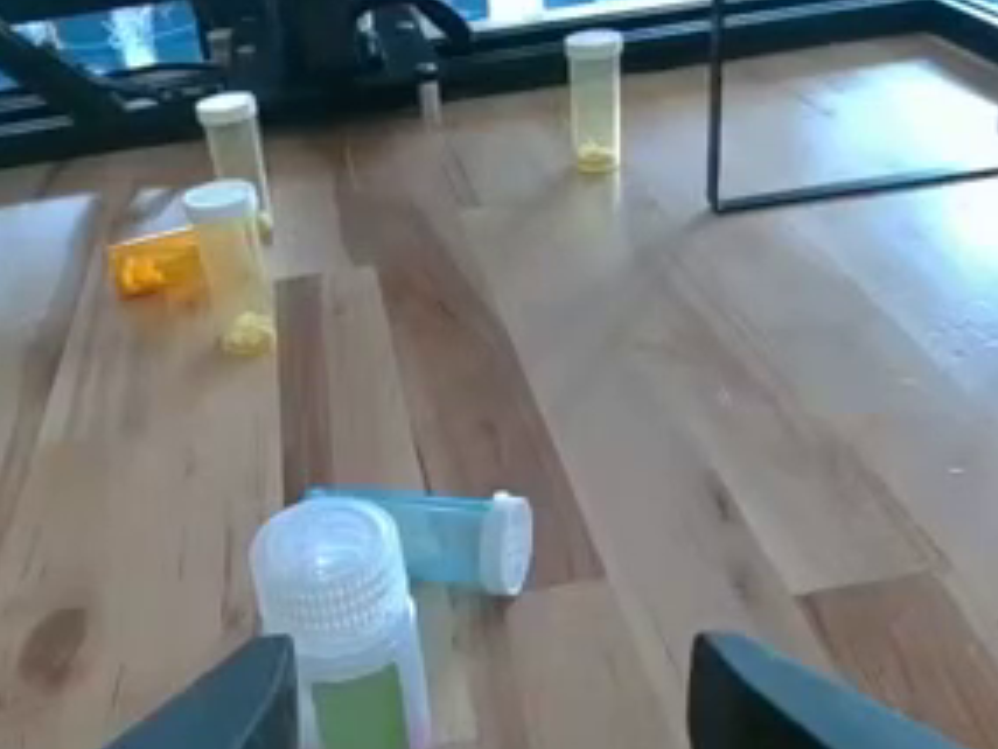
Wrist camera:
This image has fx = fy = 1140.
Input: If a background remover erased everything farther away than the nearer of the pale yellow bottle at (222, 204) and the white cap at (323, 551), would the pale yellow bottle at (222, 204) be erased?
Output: yes
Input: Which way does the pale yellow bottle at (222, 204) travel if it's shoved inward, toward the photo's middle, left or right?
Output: right
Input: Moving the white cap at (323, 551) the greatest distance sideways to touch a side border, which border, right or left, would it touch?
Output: right
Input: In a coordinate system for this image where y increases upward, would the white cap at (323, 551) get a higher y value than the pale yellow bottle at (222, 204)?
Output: no
